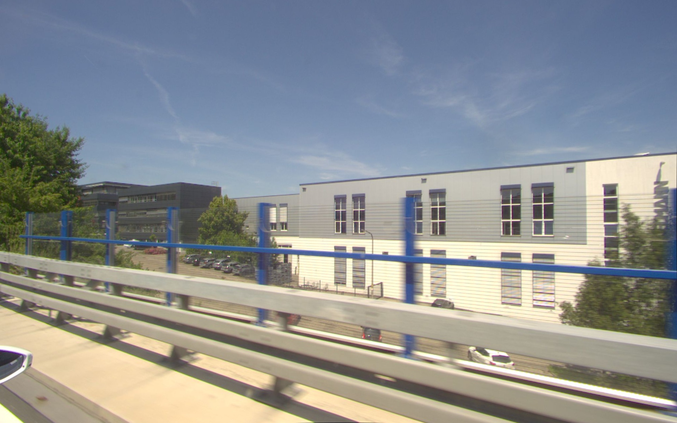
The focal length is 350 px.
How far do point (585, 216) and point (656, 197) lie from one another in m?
5.40

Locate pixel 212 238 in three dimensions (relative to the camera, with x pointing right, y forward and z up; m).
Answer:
(-24.08, 65.67, -3.72)

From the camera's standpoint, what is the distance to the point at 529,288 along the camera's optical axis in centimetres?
3629

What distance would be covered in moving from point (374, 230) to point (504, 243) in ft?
52.2

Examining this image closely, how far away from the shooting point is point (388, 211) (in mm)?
45429

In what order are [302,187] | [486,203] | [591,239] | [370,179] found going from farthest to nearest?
[302,187] → [370,179] → [486,203] → [591,239]

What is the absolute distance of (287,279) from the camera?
57.4m

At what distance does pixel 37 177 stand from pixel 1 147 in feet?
12.9

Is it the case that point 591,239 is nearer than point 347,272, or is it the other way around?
point 591,239

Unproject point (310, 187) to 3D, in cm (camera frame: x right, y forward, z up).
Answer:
(-427, 5253, 452)

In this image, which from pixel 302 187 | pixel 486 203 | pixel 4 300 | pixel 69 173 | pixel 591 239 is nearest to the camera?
pixel 4 300

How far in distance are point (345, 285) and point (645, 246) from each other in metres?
38.5

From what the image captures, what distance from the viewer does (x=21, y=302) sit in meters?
5.86

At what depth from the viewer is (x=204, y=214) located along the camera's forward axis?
220ft

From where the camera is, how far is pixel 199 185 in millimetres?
74817

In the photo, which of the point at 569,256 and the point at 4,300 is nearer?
the point at 4,300

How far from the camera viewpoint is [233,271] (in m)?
53.0

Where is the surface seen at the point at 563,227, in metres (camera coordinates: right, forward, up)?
(22.59, 34.78, -0.90)

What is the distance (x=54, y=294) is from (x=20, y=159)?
2250 cm

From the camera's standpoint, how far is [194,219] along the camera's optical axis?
7358 cm

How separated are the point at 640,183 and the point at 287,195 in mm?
52622

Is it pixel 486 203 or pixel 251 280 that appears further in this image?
pixel 251 280

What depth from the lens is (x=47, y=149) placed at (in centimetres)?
2163
